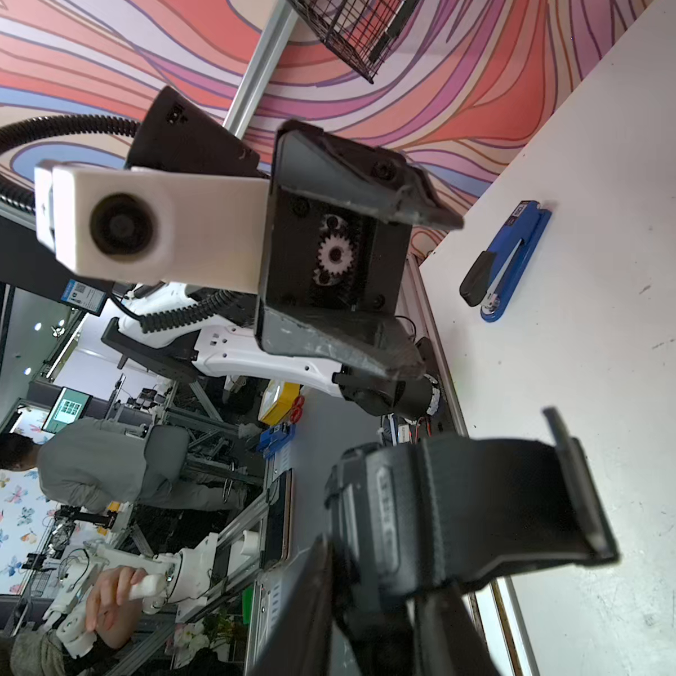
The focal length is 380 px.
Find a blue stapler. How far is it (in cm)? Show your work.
Location: (499, 266)
Edges: (478, 305), (534, 201)
Span in the image = √((534 − 478)² + (305 − 201)²) = 118 px
Physical span ≈ 14.6 cm
Depth = focal length × physical span ÷ span in the image = 380 × 14.6 ÷ 118 = 47.0 cm
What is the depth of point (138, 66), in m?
0.52
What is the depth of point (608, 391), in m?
0.35
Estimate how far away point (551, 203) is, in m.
0.50
